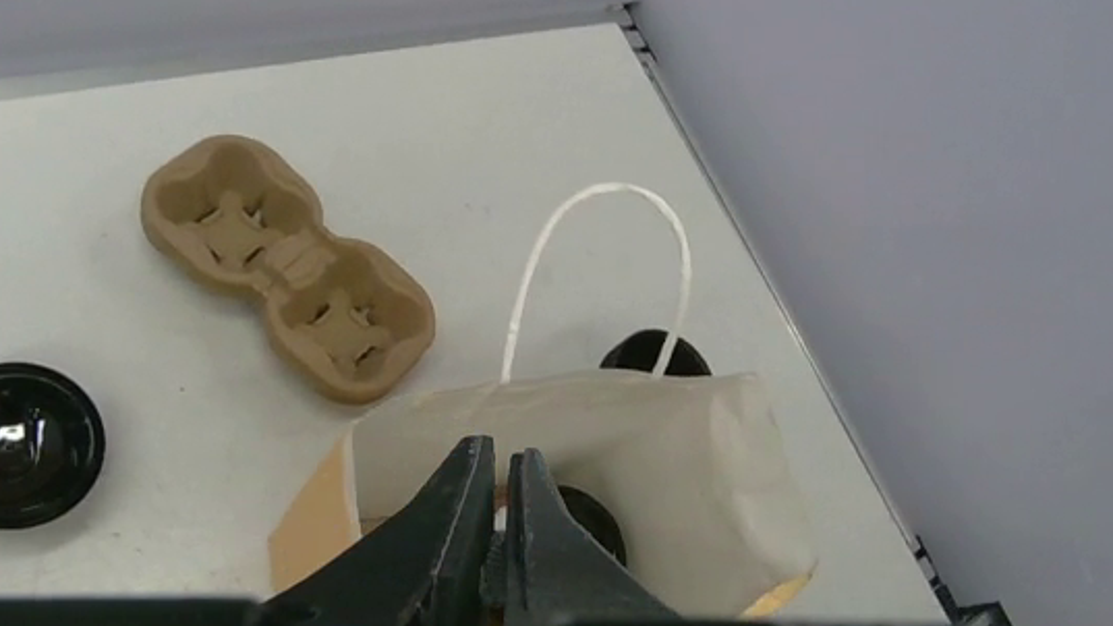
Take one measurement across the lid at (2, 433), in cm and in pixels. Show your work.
Actual size ≈ 8.6 cm
Edges: (2, 365), (2, 527)
Apparent size = 527 - 365 = 162 px
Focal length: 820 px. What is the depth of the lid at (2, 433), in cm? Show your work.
Distance = focal length · actual size / apparent size = 820 · 8.6 / 162 = 43.5 cm
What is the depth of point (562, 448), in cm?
48.8
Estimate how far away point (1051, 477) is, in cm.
71.3
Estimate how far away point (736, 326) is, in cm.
79.7
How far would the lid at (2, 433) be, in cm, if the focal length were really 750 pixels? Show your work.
Distance = focal length · actual size / apparent size = 750 · 8.6 / 162 = 39.8 cm
